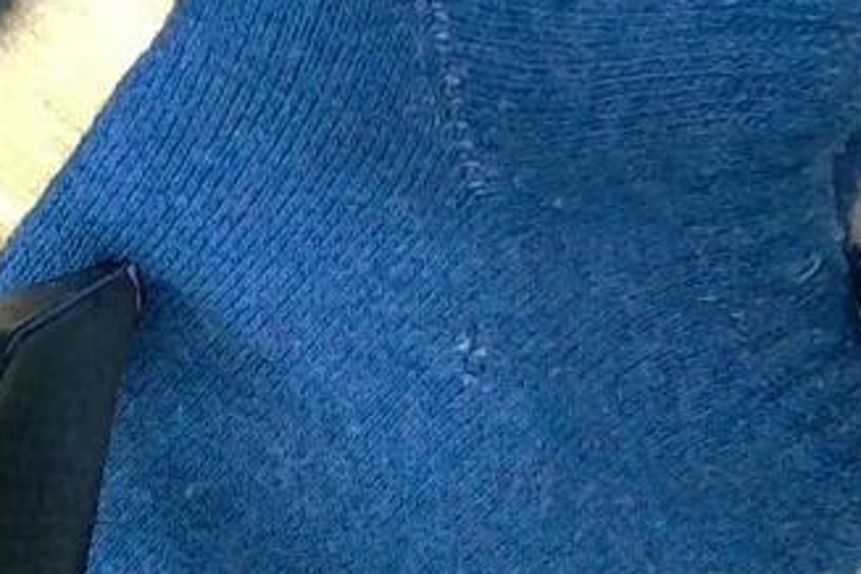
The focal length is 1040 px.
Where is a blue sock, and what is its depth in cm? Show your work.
Pixel: (480, 159)
Edges: (11, 240), (857, 330)
Span in pixels = sqrt((857 - 11)^2 + (330 - 240)^2) = 851 px
Real span: about 8.1 cm
Depth = focal length * real span / span in pixels = 1040 * 8.1 / 851 = 9.9 cm
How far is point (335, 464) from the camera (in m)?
0.103
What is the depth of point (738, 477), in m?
0.102
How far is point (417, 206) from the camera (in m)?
0.100
